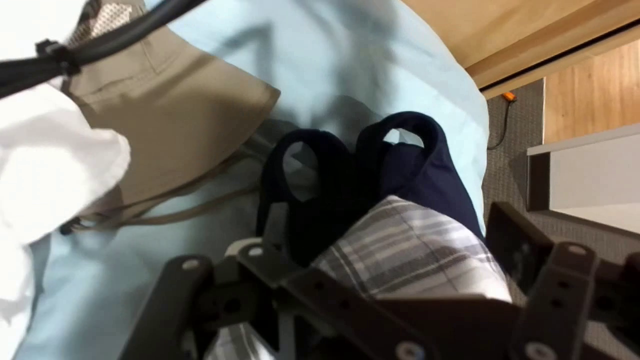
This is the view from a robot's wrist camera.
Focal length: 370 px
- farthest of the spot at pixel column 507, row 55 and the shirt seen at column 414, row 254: The spot at pixel column 507, row 55
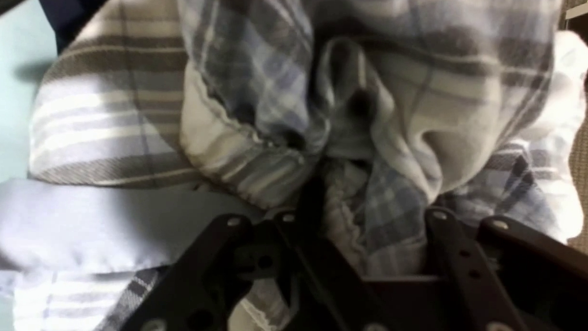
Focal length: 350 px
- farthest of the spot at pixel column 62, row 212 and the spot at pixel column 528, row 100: The spot at pixel column 62, row 212
